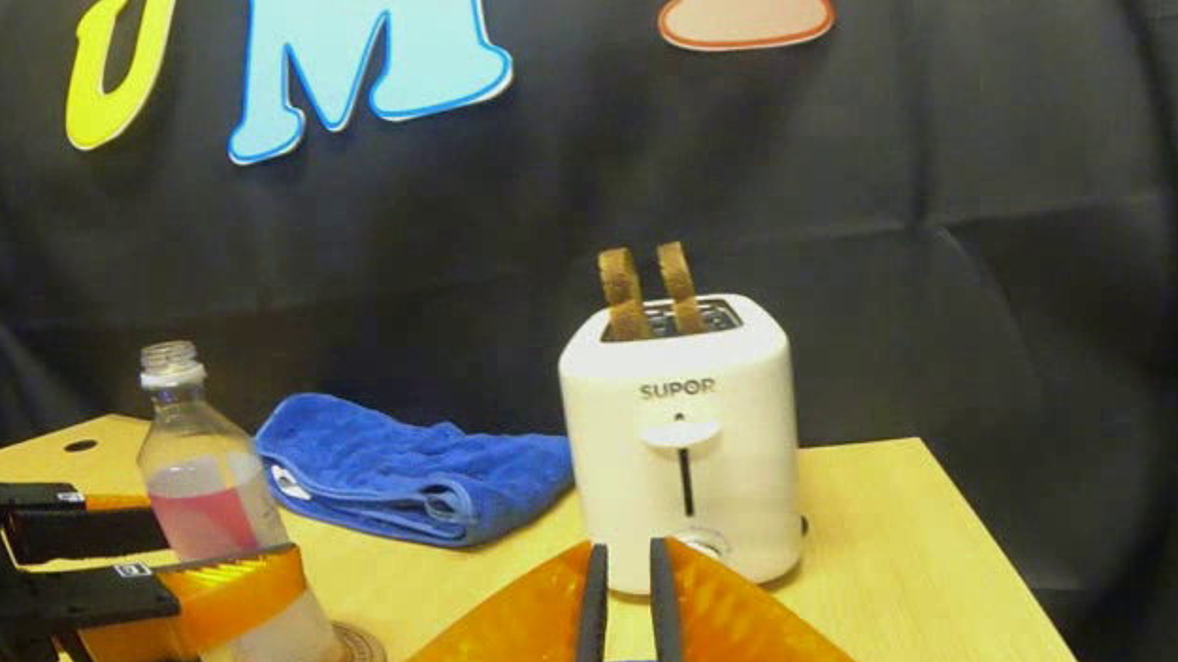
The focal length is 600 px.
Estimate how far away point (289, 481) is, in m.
0.447
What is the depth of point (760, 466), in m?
0.284
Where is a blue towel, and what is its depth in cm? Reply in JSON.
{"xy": [438, 485], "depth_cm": 39.1}
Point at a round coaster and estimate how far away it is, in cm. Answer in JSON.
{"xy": [362, 651], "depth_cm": 23.9}
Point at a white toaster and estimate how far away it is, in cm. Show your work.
Position in the image: (671, 397)
Edges: (572, 455), (797, 431)
Apparent span = √((797 - 572)² + (455 - 431)²) = 226 px
Physical span ≈ 11.5 cm
Distance = focal length · physical span / apparent span = 600 · 11.5 / 226 = 30.5 cm
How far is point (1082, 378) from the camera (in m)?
0.385
